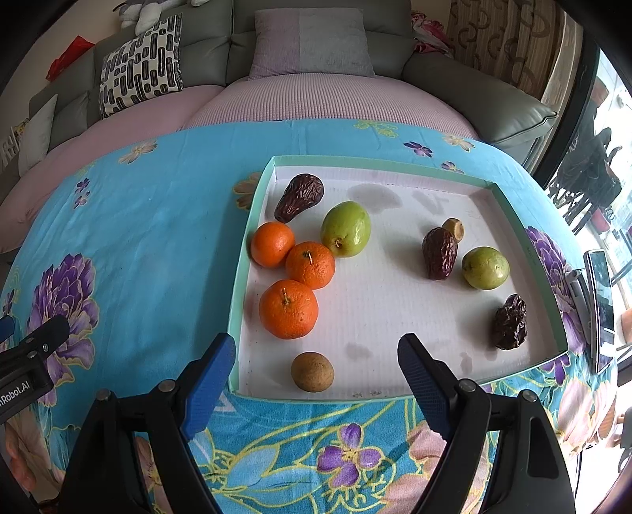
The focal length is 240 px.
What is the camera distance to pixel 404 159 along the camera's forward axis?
30.5cm

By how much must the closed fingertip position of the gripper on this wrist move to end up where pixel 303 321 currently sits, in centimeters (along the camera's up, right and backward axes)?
(0.6, -0.8, -1.9)

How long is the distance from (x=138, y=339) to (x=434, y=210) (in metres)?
0.32

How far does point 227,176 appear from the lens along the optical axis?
27.5 cm

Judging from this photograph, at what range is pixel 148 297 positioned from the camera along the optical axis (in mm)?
179

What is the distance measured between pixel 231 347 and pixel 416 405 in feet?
0.43

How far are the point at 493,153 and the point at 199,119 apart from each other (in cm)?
65.6

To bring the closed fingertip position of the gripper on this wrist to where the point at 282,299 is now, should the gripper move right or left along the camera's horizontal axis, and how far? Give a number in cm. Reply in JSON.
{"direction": "left", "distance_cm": 2.1}

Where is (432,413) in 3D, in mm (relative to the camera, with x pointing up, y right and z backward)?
(-52, 43, -70)

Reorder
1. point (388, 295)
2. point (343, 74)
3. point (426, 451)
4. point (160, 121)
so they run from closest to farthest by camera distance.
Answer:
point (426, 451)
point (388, 295)
point (160, 121)
point (343, 74)

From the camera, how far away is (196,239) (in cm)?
21.5

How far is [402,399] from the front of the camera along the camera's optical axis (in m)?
0.14

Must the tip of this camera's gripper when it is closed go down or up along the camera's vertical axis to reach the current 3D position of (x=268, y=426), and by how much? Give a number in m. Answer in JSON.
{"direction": "down", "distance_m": 0.064}

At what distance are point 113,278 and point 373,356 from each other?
25.8 cm

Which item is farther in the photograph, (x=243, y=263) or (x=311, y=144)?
(x=311, y=144)

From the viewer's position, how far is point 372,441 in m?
0.13

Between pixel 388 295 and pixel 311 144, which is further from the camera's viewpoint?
pixel 311 144

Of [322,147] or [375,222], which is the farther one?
[322,147]

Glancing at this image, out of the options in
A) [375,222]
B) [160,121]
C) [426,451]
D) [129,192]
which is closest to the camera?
[426,451]

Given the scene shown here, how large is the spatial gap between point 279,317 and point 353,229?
0.283 feet

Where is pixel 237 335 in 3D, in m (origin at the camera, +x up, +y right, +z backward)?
(-0.041, -0.050, -0.148)

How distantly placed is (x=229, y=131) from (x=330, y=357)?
383 mm

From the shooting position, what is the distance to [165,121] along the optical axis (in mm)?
449

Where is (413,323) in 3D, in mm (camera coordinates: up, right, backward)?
(-40, 76, -174)

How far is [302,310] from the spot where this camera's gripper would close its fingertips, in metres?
0.02

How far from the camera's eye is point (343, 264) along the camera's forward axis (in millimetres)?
201

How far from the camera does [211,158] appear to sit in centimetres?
29.7
